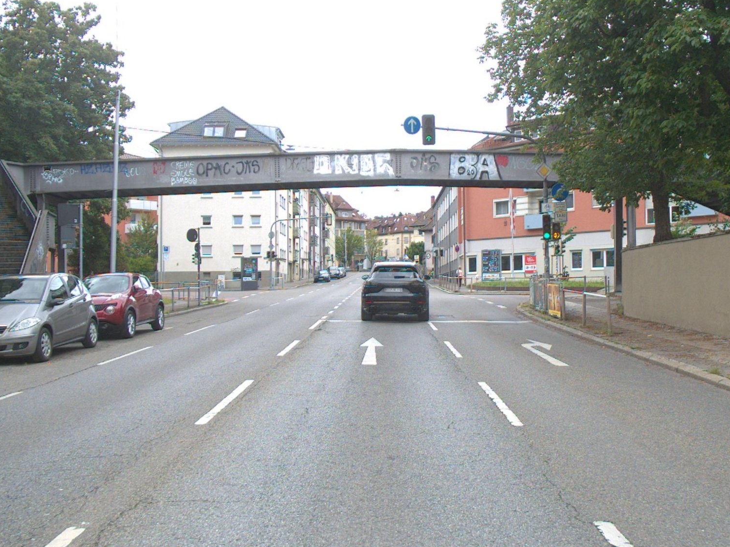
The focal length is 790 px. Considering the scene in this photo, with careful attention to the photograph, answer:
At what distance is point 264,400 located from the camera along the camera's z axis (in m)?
9.17

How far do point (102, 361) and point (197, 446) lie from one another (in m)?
8.27

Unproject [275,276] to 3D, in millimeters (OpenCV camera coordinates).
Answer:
(-8505, 321, 75252)

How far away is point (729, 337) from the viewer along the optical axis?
48.8 ft

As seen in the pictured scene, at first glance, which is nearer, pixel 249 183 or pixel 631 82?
pixel 631 82

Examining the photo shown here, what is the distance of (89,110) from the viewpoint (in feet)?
128

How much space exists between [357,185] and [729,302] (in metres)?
21.7

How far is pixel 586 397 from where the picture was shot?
31.1ft

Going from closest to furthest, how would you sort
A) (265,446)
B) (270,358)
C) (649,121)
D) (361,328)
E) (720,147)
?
1. (265,446)
2. (270,358)
3. (649,121)
4. (720,147)
5. (361,328)

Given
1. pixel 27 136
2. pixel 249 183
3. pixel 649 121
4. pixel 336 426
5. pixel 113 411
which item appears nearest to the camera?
pixel 336 426

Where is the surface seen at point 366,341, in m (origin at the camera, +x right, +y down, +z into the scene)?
(0.04, 1.36, 16.62)

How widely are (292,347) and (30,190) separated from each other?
22.1 m

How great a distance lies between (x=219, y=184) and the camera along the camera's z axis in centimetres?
3276

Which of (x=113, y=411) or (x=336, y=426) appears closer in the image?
(x=336, y=426)

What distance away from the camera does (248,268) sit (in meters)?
65.8

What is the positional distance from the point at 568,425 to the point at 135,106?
37.6 m

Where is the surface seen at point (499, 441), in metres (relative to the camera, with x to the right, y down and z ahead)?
(1.21, 1.45, 7.04)

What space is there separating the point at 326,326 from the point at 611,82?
9261mm

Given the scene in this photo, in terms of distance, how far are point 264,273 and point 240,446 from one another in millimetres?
66793

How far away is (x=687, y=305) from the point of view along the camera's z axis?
1715 cm

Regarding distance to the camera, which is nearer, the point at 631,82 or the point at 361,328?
the point at 631,82

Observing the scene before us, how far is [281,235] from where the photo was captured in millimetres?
79979

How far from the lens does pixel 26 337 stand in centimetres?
1421
